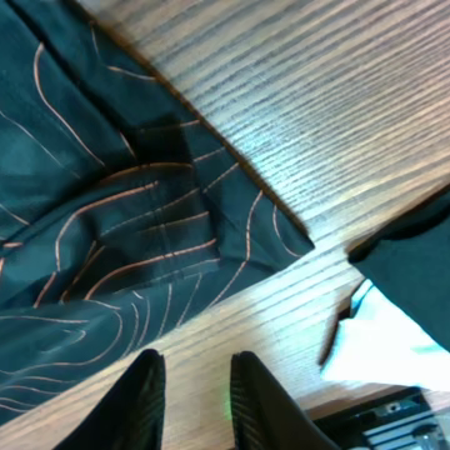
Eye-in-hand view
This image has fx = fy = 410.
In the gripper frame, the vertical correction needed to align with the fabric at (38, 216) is 6 mm up.
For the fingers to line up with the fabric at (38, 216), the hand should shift 64 mm to the left.
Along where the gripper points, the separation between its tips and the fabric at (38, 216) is 77 mm.
